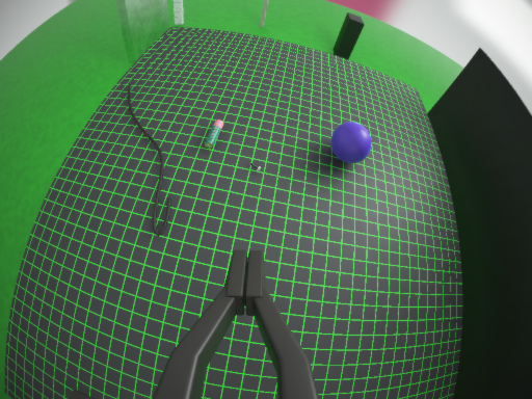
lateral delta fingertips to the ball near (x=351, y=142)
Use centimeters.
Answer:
right 13.6 cm
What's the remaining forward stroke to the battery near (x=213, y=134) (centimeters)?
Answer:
24.3 cm
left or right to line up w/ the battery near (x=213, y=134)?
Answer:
left
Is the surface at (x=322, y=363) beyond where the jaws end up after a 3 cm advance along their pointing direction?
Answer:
nope
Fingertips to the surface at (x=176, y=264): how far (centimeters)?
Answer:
16.9 cm
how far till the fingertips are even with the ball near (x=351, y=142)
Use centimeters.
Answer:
22.0 cm
